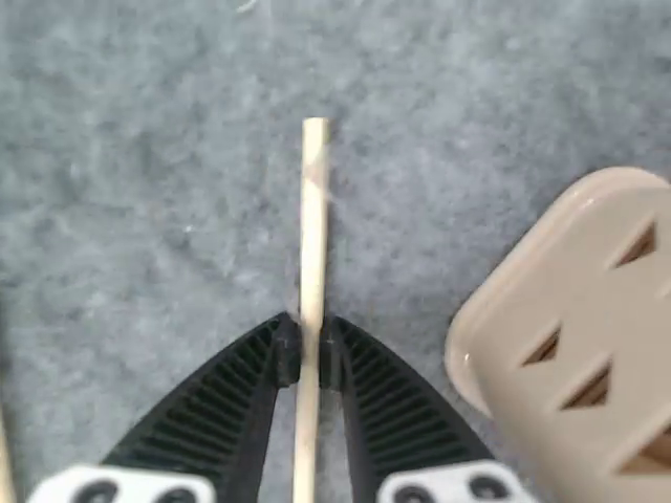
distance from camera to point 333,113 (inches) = 4.3
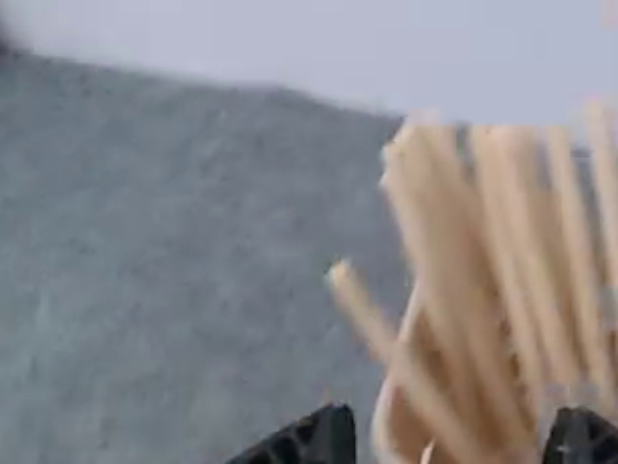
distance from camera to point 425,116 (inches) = 18.4
